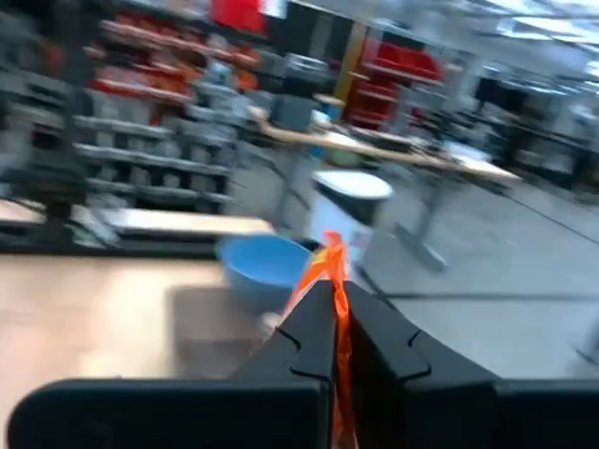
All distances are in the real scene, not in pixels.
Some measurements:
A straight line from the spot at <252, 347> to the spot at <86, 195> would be 0.33m long.
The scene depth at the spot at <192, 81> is 2.08m.
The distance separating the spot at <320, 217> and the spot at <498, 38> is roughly 4.37m.
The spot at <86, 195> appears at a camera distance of 0.59m.
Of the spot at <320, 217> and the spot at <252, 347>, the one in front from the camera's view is the spot at <252, 347>.
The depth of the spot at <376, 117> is 5.17m.
